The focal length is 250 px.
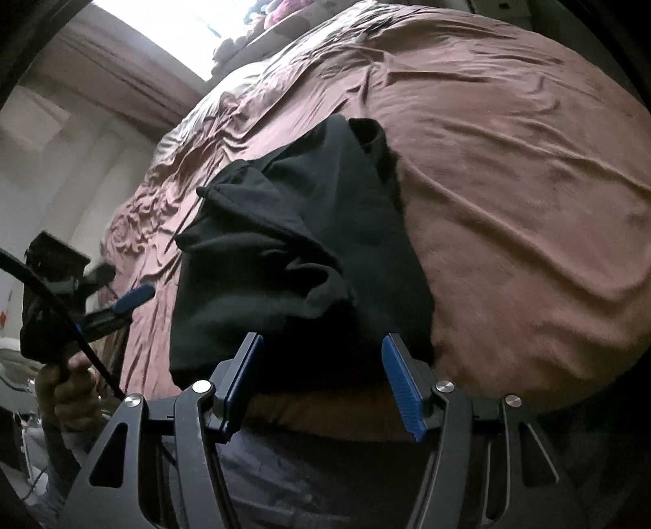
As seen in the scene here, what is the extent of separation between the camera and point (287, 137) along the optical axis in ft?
1.398

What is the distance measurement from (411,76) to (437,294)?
331mm

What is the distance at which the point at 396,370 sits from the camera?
9.5cm

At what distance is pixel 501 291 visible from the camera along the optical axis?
143 mm

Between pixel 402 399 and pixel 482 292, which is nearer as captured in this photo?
pixel 402 399

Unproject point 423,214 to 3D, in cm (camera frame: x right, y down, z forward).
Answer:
(7.9, -4.9, 19.8)

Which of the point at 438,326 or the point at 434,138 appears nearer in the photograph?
the point at 438,326

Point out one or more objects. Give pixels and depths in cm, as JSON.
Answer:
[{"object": "bed", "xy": [509, 204], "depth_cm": 15.7}, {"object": "black garment", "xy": [317, 244], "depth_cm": 19.4}]

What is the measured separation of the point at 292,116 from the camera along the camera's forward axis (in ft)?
1.516

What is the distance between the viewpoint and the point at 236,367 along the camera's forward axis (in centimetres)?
8.8

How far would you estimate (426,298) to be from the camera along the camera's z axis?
0.539 feet

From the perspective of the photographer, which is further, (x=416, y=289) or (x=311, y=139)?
(x=311, y=139)

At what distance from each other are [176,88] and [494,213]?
206.7 centimetres

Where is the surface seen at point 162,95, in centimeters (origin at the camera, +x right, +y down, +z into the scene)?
(-114.7, -127.0, 123.3)

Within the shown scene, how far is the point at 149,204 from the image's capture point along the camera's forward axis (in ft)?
2.797

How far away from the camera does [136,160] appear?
1.409 m

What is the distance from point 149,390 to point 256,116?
2.257ft

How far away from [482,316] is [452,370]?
40 mm
